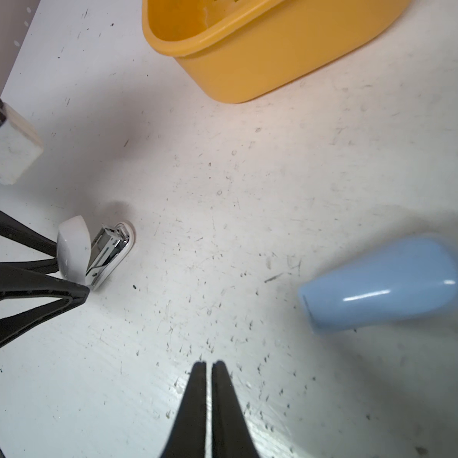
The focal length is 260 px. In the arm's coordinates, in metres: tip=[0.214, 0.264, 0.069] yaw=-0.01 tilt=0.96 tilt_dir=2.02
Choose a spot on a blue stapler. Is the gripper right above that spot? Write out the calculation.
Blue stapler: at (386, 283)
Where the gripper would land: (261, 358)
Gap right in the image ≈ 0.062 m
Gap up in the image ≈ 0.028 m
Image right, in the arm's axes = (cos(yaw), sin(yaw)) = (cos(-0.01), sin(-0.01)) = (1.000, -0.010)
Image up, in the arm's axes = (-sin(yaw), cos(yaw)) = (0.010, 1.000)
Move = gap right × image right + gap up × image up = 0.062 × (1.000, -0.010) + 0.028 × (0.010, 1.000) = (0.062, 0.027) m
Goal = tip + move = (0.214, 0.264) + (0.062, 0.027) = (0.276, 0.291) m
Length of the move = √(0.062² + 0.027²) = 0.068 m
Lined up (within 0.02 m)? 0.068 ≥ 0.02, so no
